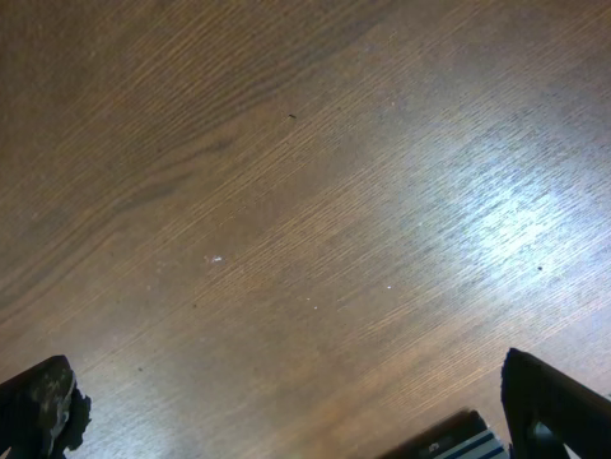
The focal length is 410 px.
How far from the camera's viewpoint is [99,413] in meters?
0.35

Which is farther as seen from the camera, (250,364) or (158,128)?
(250,364)

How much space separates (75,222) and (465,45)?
0.29m

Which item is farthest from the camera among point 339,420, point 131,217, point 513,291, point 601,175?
point 339,420

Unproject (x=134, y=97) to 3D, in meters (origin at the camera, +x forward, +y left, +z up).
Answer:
(0.259, 0.111, 0.085)

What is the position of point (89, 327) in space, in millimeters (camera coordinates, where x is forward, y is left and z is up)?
(315, 172, -78)

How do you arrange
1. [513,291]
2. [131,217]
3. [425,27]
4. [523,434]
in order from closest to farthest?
[523,434] < [425,27] < [131,217] < [513,291]

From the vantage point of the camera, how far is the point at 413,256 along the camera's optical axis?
0.32m

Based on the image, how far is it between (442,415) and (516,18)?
319mm

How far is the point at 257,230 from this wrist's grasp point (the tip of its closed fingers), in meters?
0.21

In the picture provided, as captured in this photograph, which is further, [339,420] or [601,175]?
[339,420]

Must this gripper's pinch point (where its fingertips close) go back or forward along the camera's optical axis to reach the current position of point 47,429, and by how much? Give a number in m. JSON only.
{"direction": "back", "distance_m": 0.018}

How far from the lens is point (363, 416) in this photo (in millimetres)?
373

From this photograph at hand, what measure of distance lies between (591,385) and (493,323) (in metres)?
0.12

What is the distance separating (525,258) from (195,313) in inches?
10.18

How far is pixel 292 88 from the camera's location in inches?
10.54

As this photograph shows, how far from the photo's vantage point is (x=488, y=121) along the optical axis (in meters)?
0.29

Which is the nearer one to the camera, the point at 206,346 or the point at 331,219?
the point at 331,219

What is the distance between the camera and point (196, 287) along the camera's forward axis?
312 mm

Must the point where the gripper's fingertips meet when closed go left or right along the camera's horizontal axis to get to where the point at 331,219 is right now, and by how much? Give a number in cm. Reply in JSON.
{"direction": "right", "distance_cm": 2.6}

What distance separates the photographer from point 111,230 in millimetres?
289

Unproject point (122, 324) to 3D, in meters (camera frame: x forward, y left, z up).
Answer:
(0.317, 0.145, -0.075)

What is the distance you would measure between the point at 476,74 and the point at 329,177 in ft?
0.38

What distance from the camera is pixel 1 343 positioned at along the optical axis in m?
0.31

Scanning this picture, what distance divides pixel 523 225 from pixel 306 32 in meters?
0.21

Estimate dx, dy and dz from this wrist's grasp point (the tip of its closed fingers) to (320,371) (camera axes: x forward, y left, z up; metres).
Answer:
(0.257, -0.020, -0.086)

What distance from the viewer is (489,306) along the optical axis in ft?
1.12
